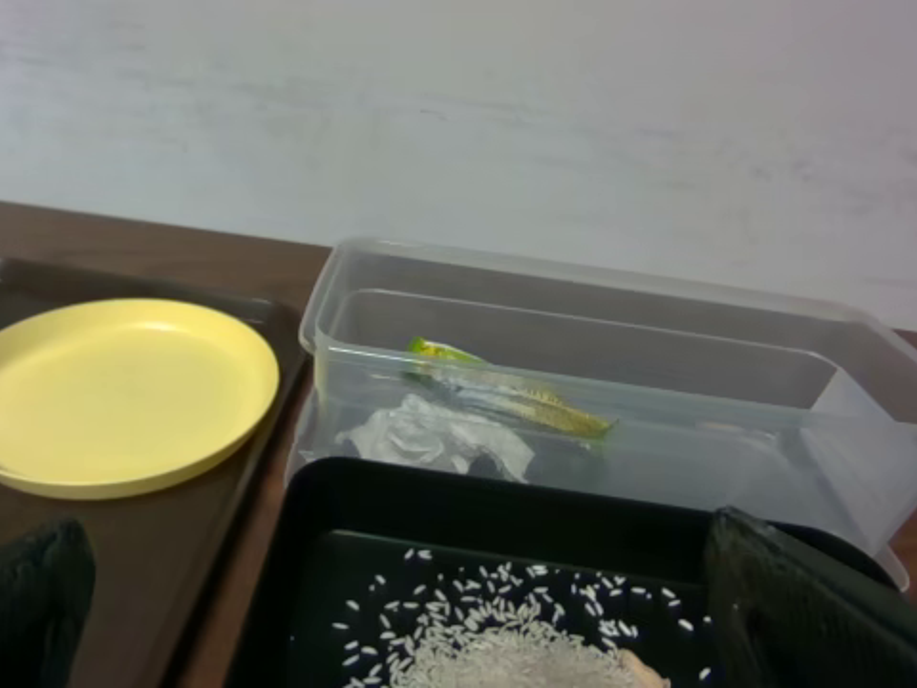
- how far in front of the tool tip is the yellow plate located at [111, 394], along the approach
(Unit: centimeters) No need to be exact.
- 26 centimeters ahead.
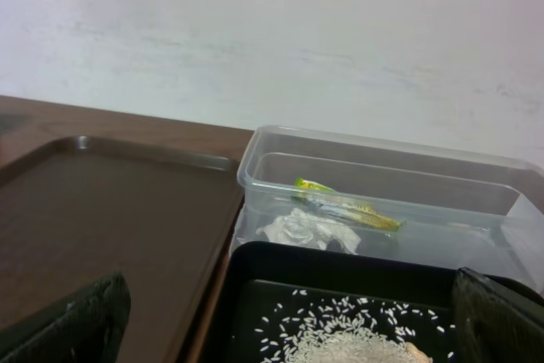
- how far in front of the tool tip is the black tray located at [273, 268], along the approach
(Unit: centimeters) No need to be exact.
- 17 centimeters ahead.
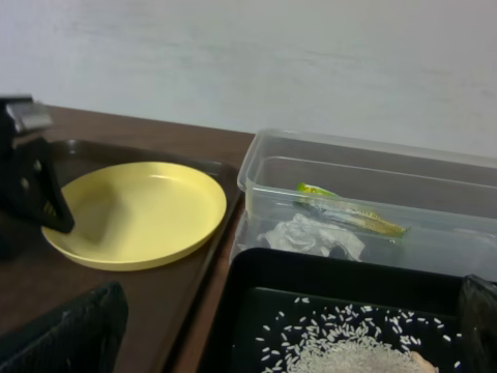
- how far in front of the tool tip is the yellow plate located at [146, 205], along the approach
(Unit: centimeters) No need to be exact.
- 27 centimeters ahead.
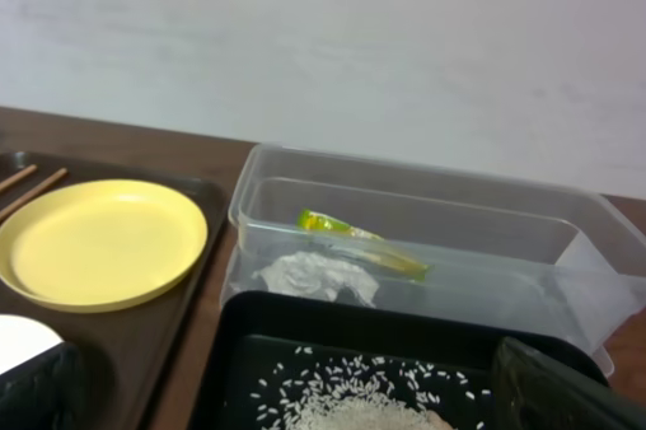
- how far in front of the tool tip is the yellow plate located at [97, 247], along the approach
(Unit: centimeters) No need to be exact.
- 27 centimeters ahead.
